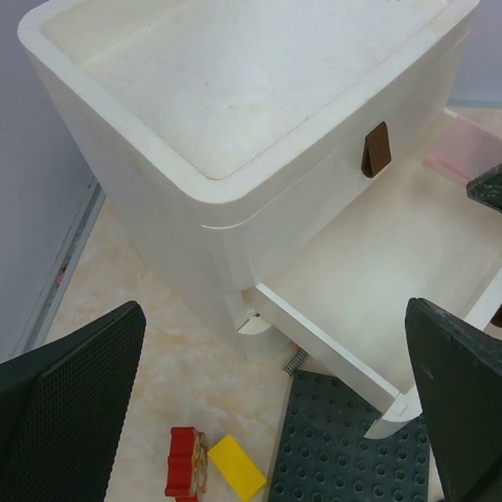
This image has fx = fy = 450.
sideways move to the yellow brick (centimetres): left: 3.2
jaw tips to the yellow brick forward along the gripper's axis (centimetres): 2.3
